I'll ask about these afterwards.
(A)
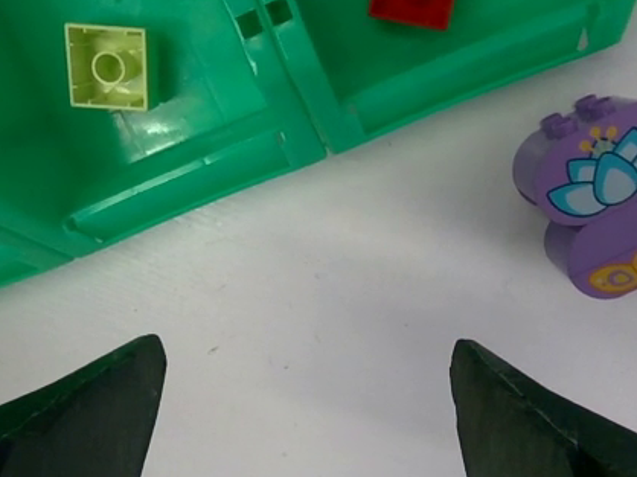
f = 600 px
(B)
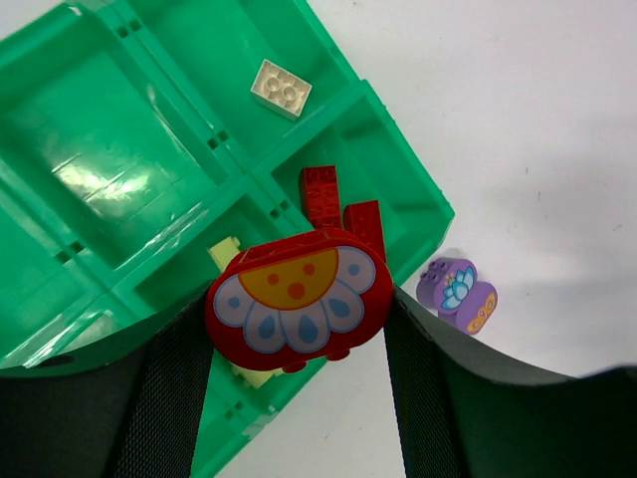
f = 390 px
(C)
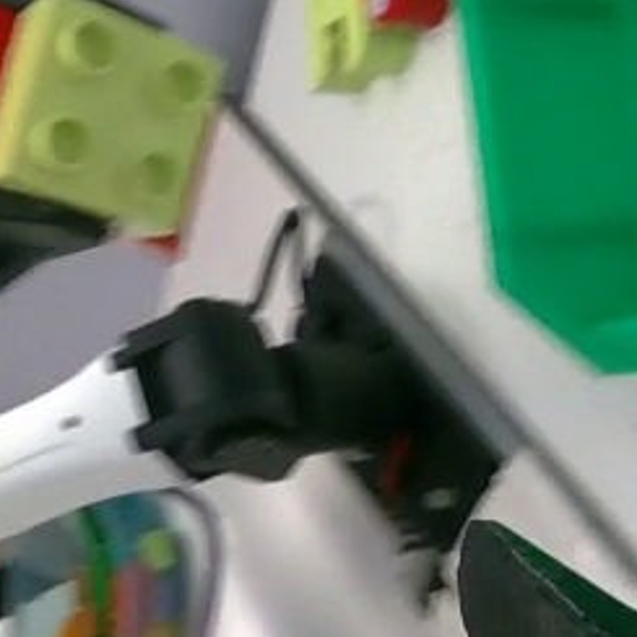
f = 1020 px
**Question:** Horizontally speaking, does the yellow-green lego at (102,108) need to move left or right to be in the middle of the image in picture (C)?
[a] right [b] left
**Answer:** a

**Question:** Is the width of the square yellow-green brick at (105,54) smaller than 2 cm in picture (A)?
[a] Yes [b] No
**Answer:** b

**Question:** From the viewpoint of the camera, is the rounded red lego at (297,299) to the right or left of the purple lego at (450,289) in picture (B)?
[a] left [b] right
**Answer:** a

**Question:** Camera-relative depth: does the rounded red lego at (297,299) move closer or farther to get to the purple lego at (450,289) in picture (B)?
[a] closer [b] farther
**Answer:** b

